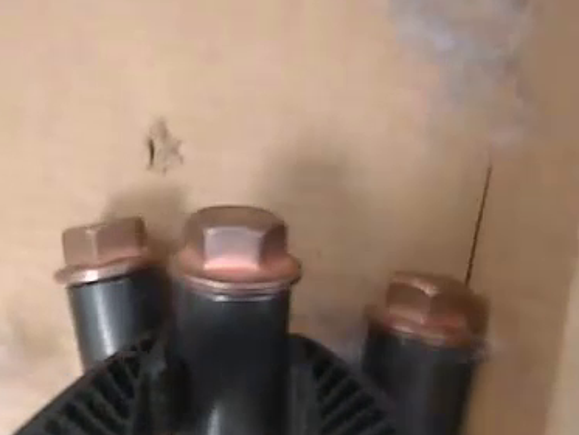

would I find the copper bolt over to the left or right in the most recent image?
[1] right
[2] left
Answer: [1] right
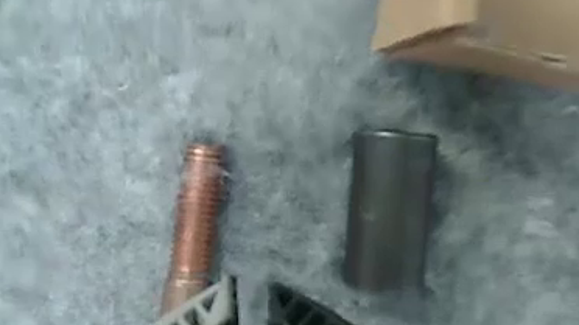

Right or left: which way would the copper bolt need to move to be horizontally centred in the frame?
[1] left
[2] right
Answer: [2] right
